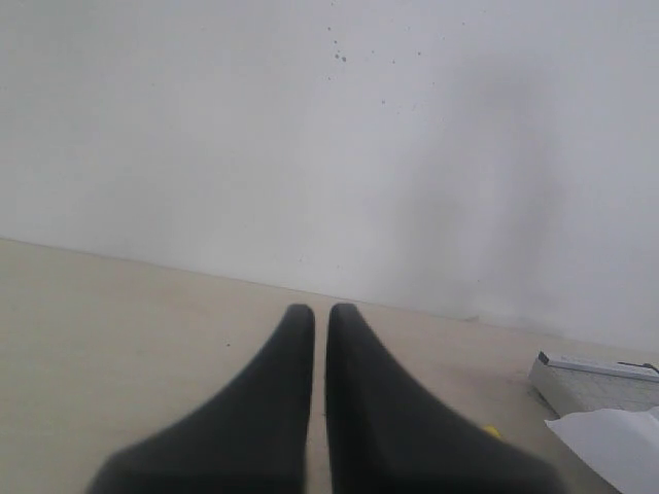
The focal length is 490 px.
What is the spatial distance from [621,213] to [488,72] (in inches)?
11.42

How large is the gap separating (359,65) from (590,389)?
467mm

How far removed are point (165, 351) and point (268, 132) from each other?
0.30 m

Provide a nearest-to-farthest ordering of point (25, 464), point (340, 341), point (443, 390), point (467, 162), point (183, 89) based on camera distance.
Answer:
point (340, 341) → point (25, 464) → point (443, 390) → point (183, 89) → point (467, 162)

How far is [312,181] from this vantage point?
2.177ft

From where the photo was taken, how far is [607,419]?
51.2 cm

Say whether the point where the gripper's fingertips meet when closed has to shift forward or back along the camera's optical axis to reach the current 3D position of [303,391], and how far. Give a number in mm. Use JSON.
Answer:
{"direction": "back", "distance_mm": 44}

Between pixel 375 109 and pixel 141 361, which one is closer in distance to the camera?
pixel 141 361

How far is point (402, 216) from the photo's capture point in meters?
0.69

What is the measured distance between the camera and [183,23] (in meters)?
0.60

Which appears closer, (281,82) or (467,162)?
(281,82)

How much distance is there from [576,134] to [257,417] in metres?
0.71

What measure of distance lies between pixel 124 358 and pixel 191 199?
0.801 ft

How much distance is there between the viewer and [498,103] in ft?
2.13

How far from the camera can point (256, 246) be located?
691 millimetres

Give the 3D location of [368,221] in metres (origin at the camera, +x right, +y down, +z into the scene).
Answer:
(0.064, -0.004, 0.687)

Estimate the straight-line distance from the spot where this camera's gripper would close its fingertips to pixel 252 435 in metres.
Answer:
0.06

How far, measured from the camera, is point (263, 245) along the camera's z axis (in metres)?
0.69

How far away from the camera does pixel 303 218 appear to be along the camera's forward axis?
67.9 cm

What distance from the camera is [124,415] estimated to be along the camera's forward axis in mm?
419

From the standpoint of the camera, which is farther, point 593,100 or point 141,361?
point 593,100

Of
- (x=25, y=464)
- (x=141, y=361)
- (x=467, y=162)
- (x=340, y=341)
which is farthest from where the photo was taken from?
(x=467, y=162)

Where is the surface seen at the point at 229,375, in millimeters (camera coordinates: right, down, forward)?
(-93, 150, 498)

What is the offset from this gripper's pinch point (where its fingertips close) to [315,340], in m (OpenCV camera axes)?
(-0.008, 0.111, 0.476)

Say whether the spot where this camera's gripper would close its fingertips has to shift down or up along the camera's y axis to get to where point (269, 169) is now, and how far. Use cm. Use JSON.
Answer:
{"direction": "up", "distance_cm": 10.2}

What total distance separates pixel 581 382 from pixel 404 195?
0.31m

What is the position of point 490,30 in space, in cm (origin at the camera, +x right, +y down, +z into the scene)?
(20.8, -24.0, 61.7)
